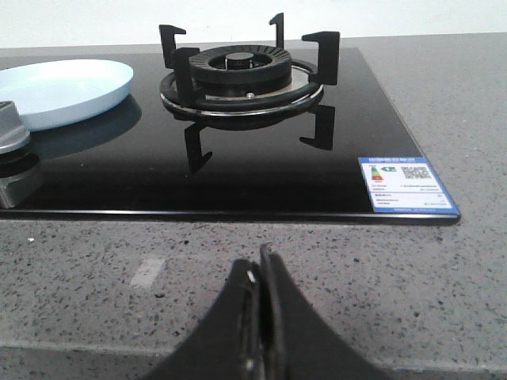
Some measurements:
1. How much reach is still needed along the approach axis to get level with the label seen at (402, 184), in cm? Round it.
14 cm forward.
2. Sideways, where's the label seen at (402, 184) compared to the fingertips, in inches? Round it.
Should be 4 in right.
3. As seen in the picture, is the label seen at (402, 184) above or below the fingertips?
The label seen at (402, 184) appears above the fingertips in the picture.
